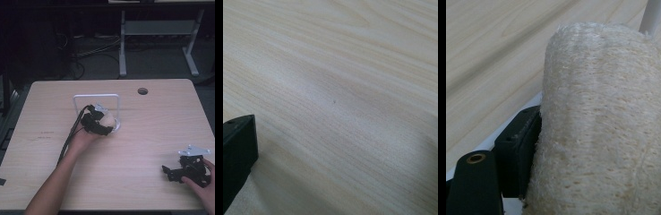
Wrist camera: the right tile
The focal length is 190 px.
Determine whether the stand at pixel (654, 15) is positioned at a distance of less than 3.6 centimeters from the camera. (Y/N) N
